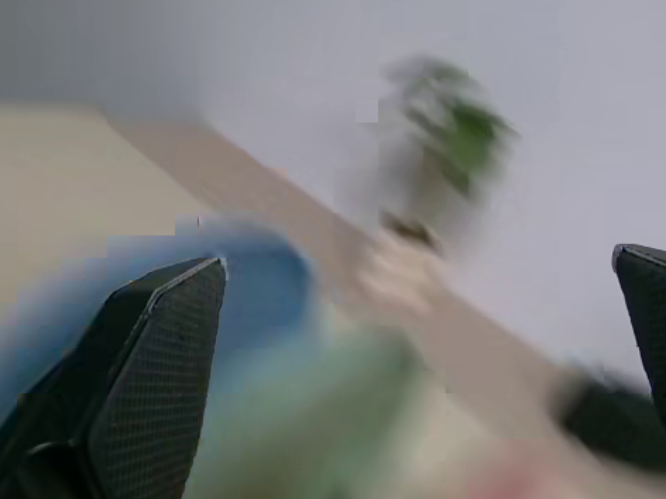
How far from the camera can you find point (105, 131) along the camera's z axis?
0.826 meters

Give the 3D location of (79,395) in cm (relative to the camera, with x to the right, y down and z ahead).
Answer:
(-2.7, 1.6, 6.2)

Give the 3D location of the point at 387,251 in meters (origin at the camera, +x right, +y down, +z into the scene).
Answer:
(0.064, 0.003, 0.649)

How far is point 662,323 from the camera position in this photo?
84mm

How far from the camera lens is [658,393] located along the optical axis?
0.086 meters

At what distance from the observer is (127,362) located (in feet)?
0.219

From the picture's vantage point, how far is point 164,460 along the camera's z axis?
0.077 meters

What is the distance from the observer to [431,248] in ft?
2.395

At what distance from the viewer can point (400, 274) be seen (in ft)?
2.104

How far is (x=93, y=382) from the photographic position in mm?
63

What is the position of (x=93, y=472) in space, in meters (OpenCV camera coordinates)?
(-0.025, 0.023, 0.060)

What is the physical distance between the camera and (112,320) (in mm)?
72
